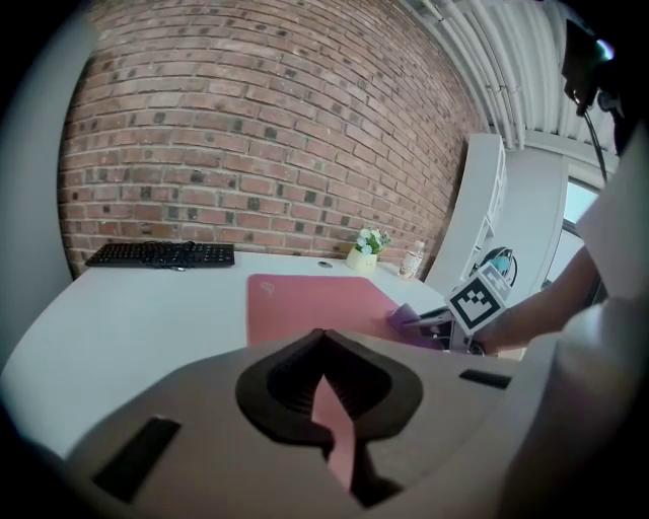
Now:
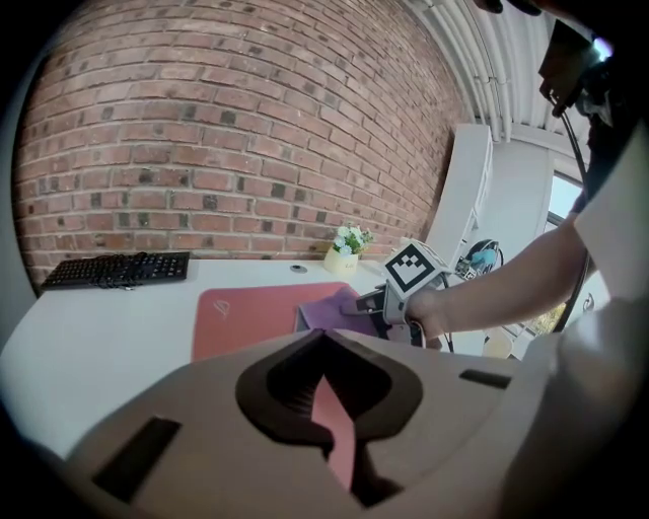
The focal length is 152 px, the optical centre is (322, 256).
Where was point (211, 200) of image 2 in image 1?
[254, 202]
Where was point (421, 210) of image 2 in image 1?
[436, 217]
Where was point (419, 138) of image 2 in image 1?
[433, 149]
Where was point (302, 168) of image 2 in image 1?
[331, 179]
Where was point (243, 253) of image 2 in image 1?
[278, 249]
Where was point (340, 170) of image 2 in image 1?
[362, 181]
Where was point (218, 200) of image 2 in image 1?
[260, 202]
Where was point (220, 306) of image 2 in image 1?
[266, 287]
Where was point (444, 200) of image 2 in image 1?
[458, 207]
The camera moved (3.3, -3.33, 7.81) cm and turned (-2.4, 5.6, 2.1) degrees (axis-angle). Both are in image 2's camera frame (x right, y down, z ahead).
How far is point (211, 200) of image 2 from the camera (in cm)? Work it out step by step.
In image 1: (254, 202)
Lens distortion: too large to triangulate
Depth by eye ≈ 35.1 cm
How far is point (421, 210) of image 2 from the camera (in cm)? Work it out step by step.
In image 1: (436, 217)
Lens distortion: too large to triangulate
Depth by eye ≈ 96.5 cm
